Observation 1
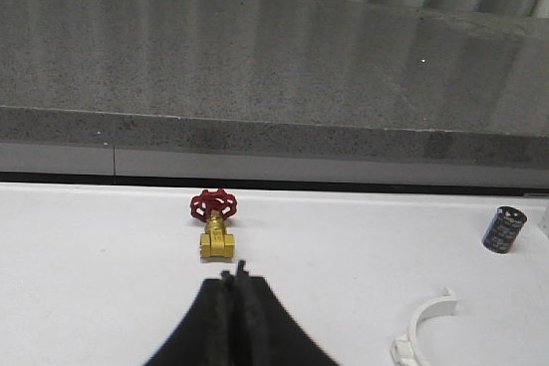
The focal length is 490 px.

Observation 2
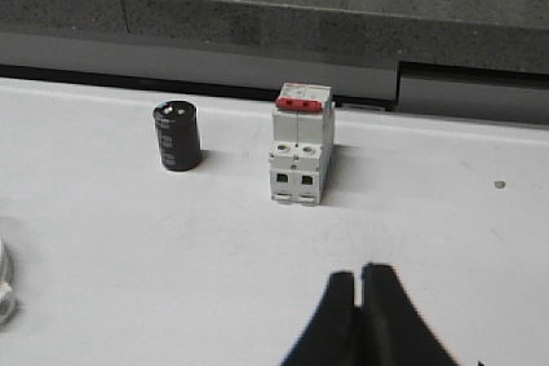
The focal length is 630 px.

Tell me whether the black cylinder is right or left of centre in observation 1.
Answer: Right
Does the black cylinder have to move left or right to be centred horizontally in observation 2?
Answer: Right
